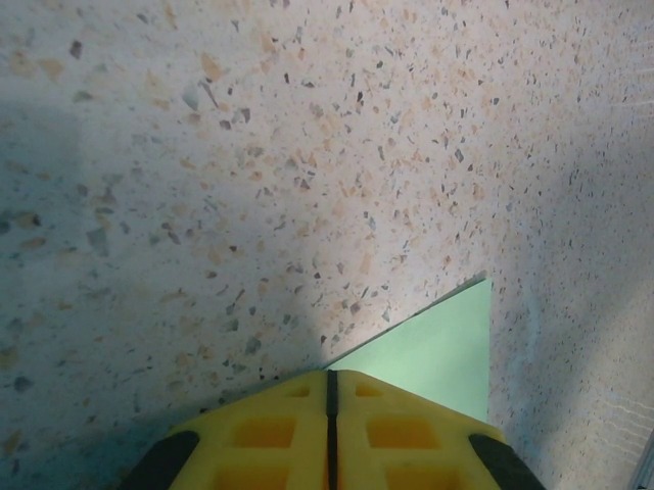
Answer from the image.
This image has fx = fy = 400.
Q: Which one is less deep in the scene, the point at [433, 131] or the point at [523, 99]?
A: The point at [433, 131].
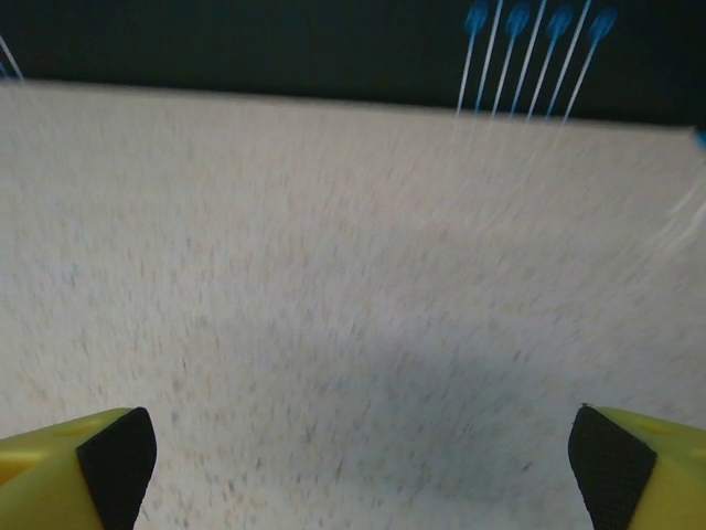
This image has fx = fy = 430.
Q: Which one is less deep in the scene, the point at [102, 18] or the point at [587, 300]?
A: The point at [587, 300].
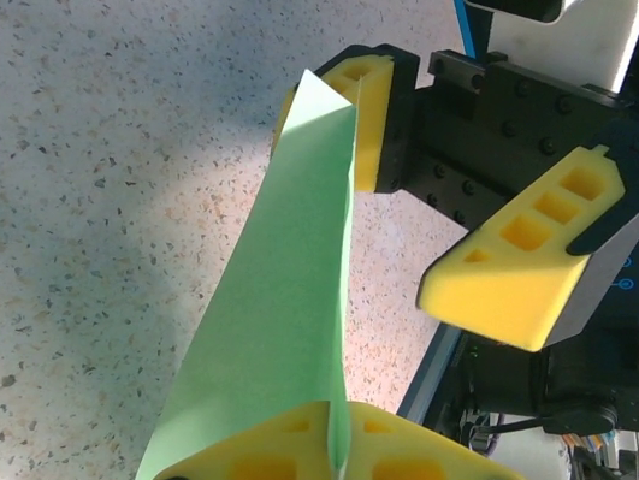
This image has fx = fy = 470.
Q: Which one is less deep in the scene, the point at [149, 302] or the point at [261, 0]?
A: The point at [149, 302].
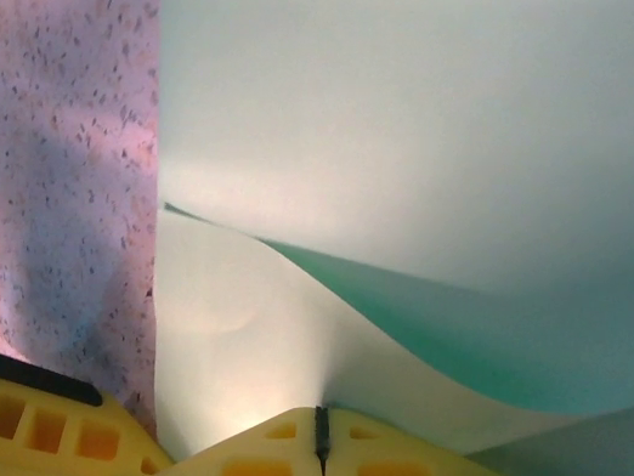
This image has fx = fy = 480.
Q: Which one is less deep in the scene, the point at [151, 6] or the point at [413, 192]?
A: The point at [413, 192].
